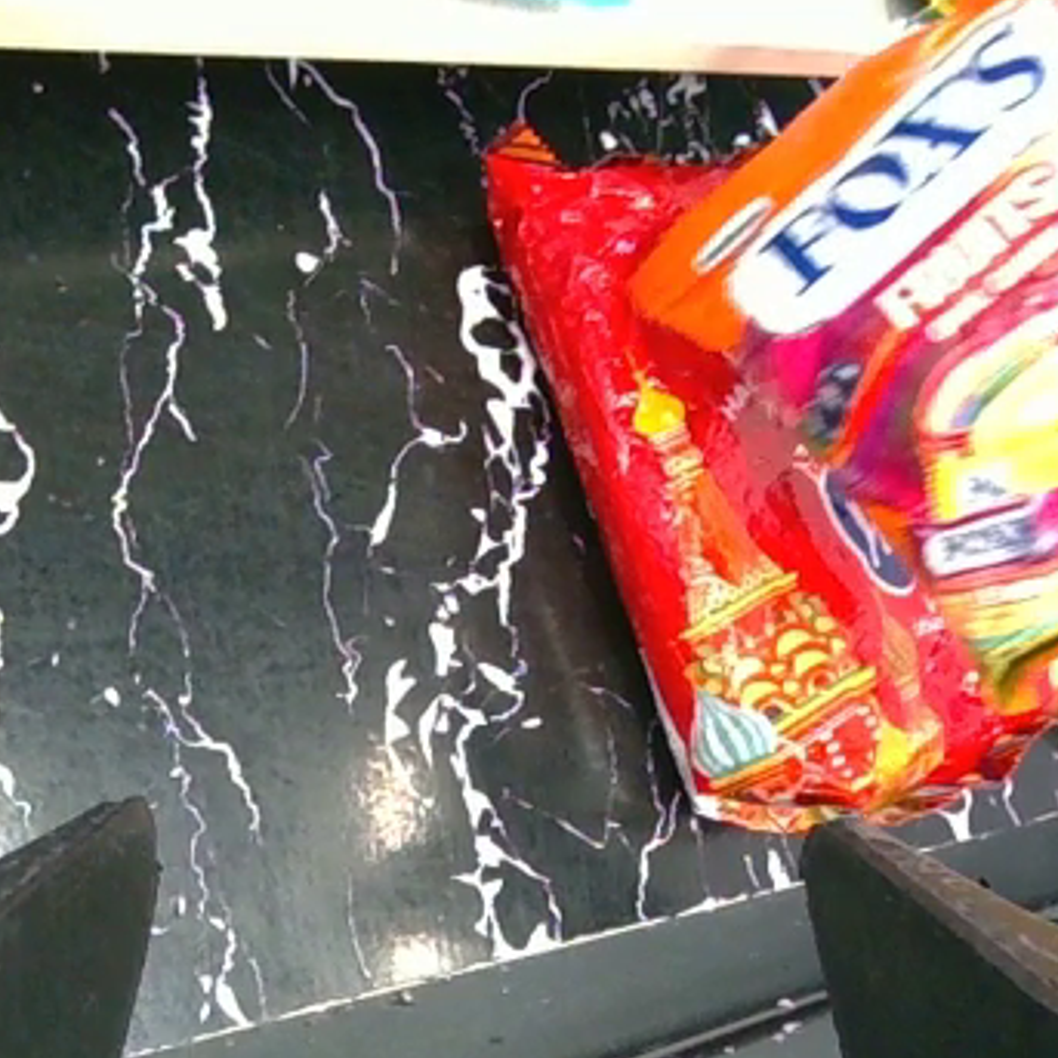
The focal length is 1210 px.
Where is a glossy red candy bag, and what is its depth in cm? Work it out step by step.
Location: (818, 692)
Endpoints: (493, 151), (916, 811)
Size in the image = sqrt((916 - 493)^2 + (811 - 151)^2) = 784 px
Actual size: about 23.9 cm
Distance from the camera = focal length * actual size / size in the image = 1210 * 23.9 / 784 = 36.9 cm
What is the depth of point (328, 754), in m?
0.308
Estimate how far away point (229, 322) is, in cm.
31.0
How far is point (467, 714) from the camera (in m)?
0.334
